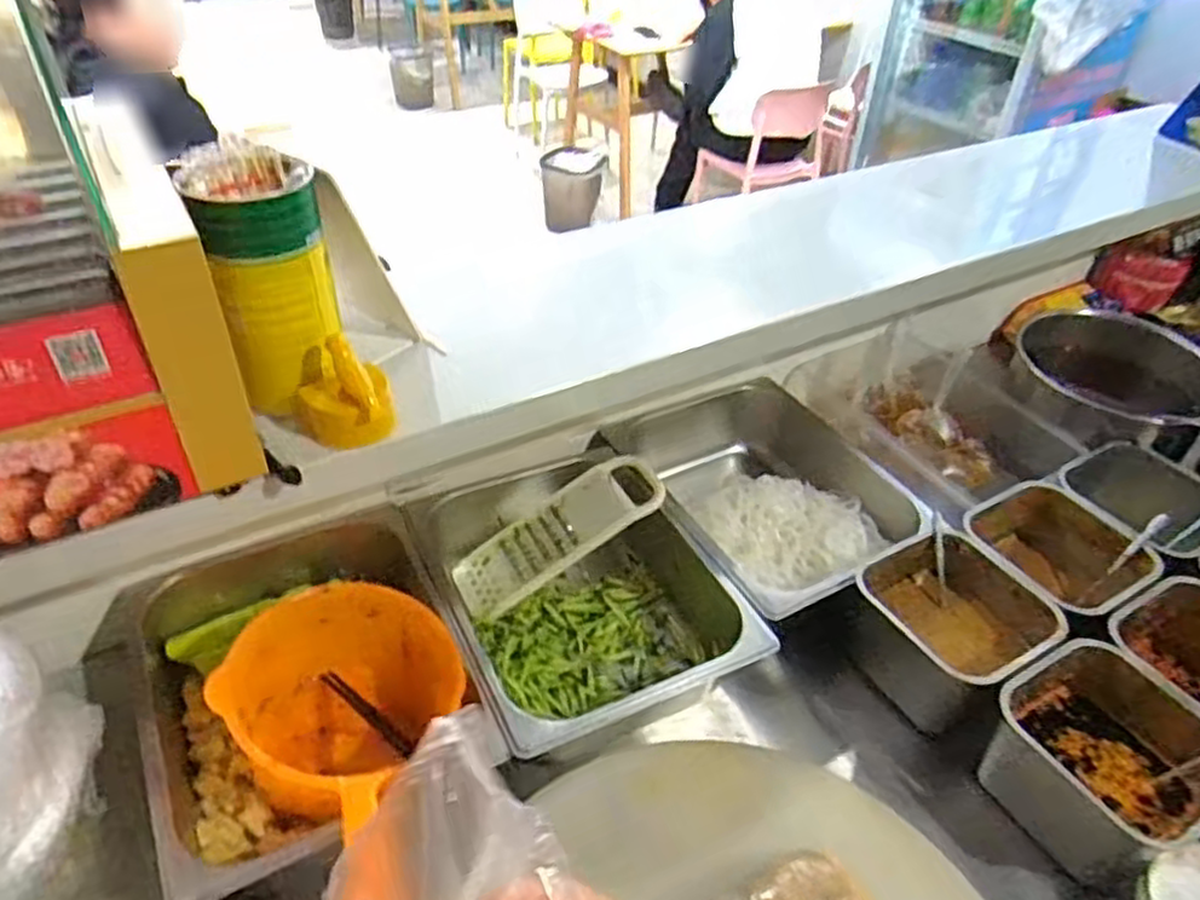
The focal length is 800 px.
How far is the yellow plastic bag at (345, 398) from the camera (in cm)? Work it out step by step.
Opposite edges: (342, 333), (342, 450)
Actual size ≈ 9.9 cm
Size in the image = 450 - 333 = 117 px
Distance from the camera = focal length × actual size / size in the image = 800 × 9.9 / 117 = 67.7 cm
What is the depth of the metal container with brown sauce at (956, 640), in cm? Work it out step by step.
Opposite edges: (876, 688), (1020, 578)
Actual size ≈ 17.9 cm
Size in the image = √((1020 - 876)² + (688 - 578)²) = 181 px
Distance from the camera = focal length × actual size / size in the image = 800 × 17.9 / 181 = 79.1 cm
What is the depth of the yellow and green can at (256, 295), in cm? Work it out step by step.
Opposite edges: (198, 148), (291, 414)
Actual size ≈ 23.8 cm
Size in the image = √((291 - 198)² + (414 - 148)²) = 282 px
Distance from the camera = focal length × actual size / size in the image = 800 × 23.8 / 282 = 67.5 cm
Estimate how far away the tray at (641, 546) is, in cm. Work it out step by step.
Opposite edges: (535, 467), (658, 718)
Actual size ≈ 28.8 cm
Size in the image = √((658 - 535)² + (718 - 467)²) = 280 px
Distance from the camera = focal length × actual size / size in the image = 800 × 28.8 / 280 = 82.3 cm
